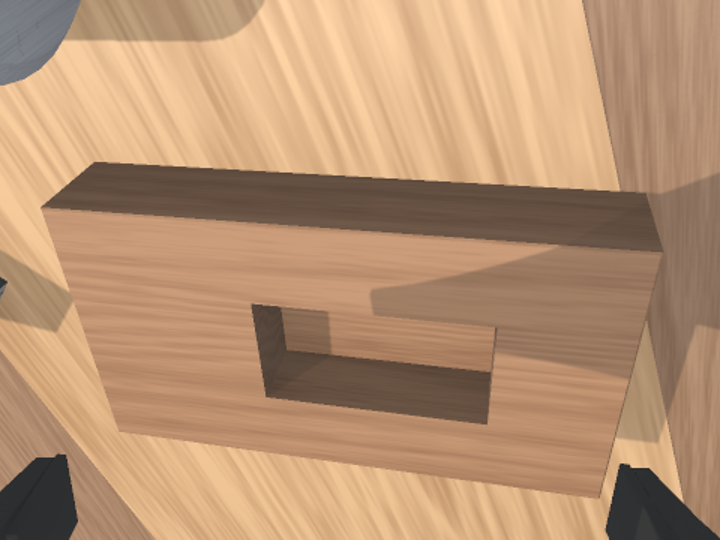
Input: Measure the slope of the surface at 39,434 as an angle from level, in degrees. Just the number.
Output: 0
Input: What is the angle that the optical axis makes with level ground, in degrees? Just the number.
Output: 53
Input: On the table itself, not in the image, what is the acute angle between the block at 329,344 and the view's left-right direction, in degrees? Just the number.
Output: 2
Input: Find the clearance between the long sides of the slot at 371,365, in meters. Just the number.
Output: 0.032
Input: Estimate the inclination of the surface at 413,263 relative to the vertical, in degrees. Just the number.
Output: 90
